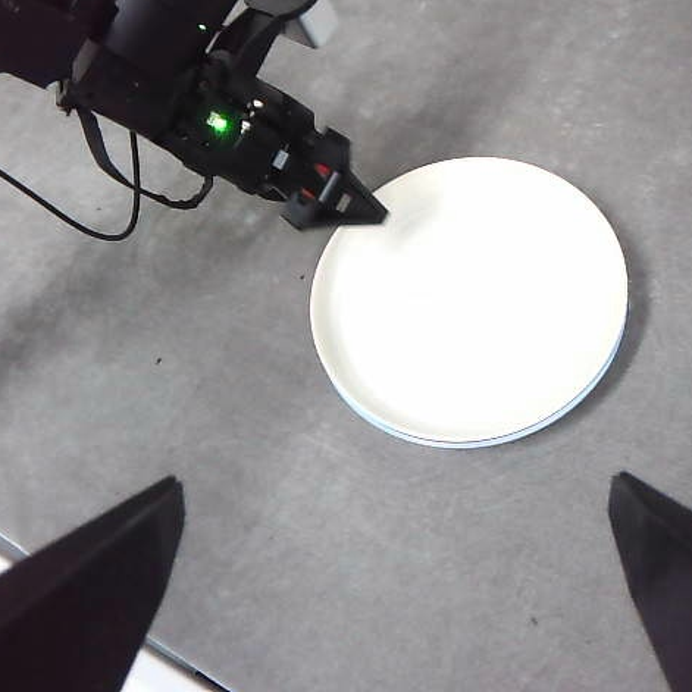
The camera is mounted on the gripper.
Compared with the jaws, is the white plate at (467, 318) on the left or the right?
Easy: right.
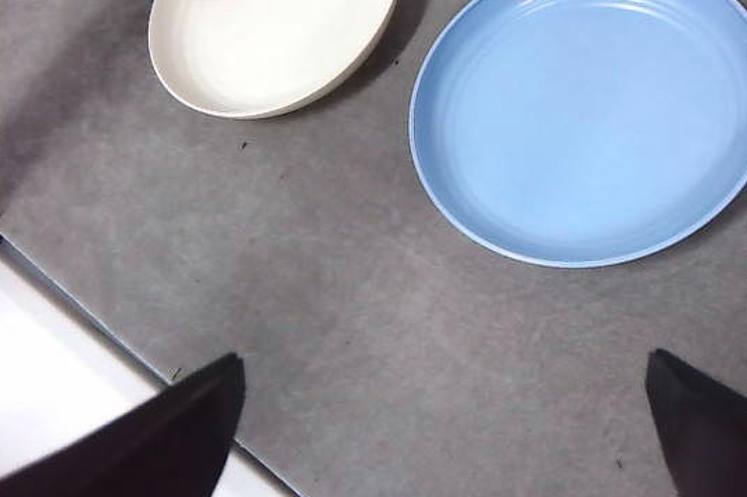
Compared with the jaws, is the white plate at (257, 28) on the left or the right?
Easy: left.
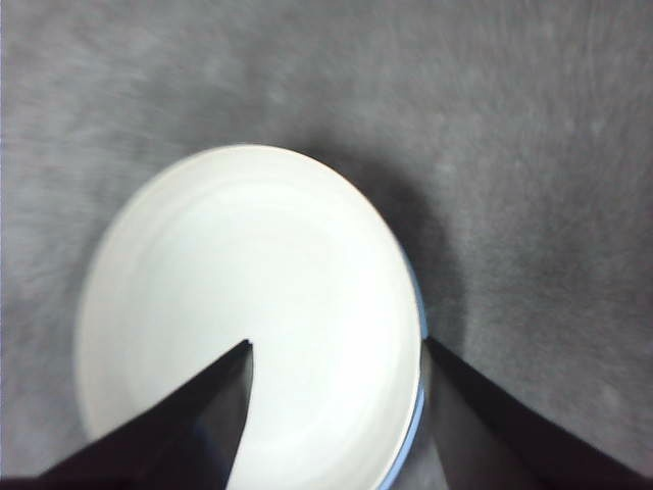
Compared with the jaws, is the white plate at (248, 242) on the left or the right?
Easy: left.
